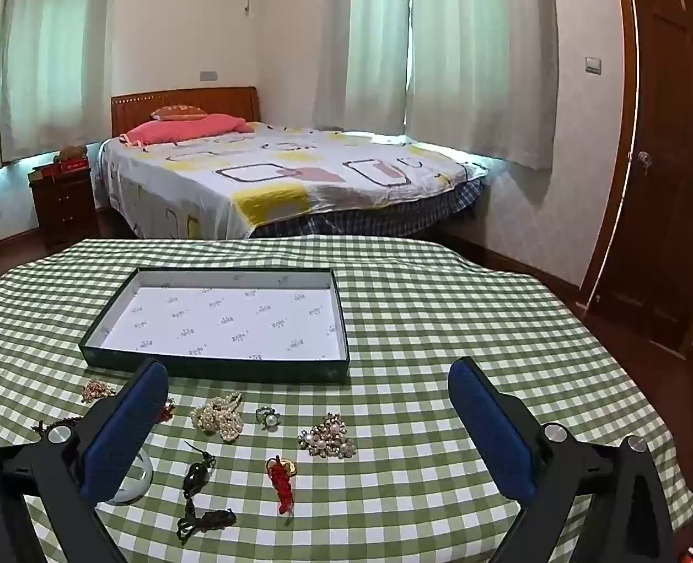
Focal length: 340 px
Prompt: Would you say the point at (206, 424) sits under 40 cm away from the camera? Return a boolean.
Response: true

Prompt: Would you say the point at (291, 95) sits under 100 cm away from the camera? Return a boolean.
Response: false

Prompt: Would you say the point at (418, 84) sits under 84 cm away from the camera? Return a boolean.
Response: false

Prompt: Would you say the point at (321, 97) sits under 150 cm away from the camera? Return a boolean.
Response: false

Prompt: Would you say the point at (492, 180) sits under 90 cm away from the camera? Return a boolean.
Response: false

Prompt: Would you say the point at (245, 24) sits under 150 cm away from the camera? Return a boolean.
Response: false

